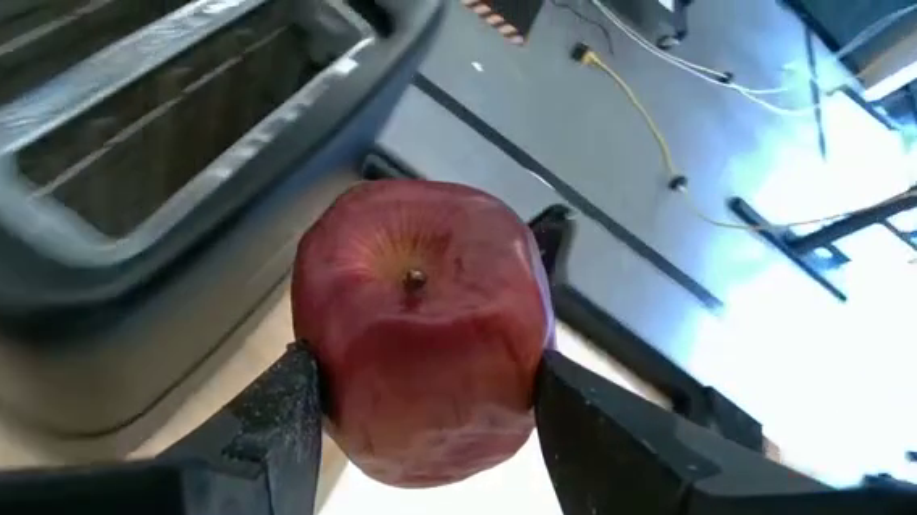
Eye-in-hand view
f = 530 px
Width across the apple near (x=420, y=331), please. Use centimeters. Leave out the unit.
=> 4.7
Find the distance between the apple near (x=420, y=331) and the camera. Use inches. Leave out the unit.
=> 3.6
